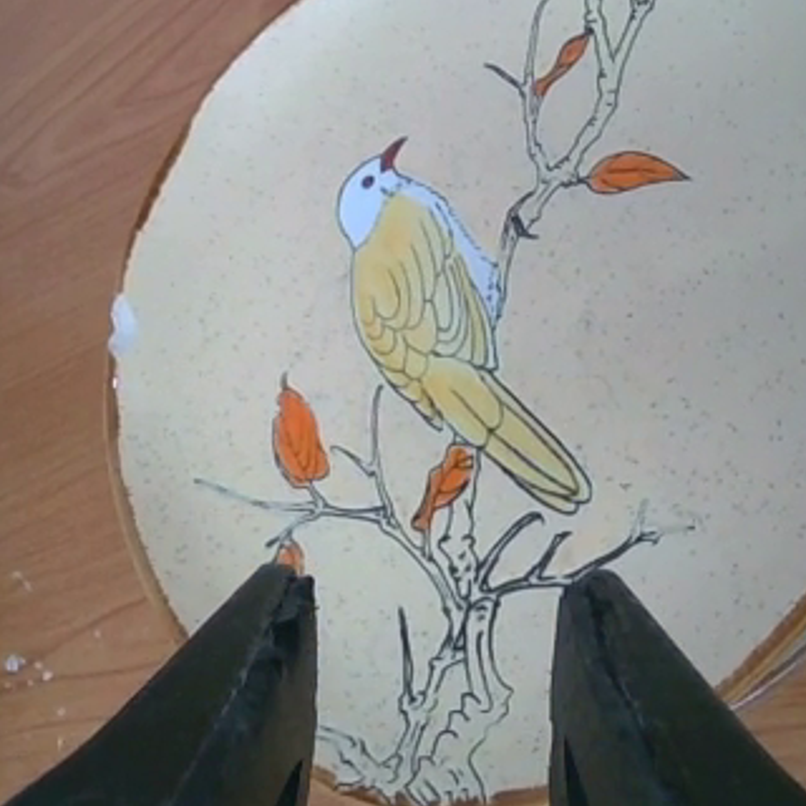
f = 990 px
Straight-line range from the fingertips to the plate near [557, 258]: 11.9 centimeters.
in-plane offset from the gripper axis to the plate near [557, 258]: Right: 2.4 centimeters, down: 2.0 centimeters.
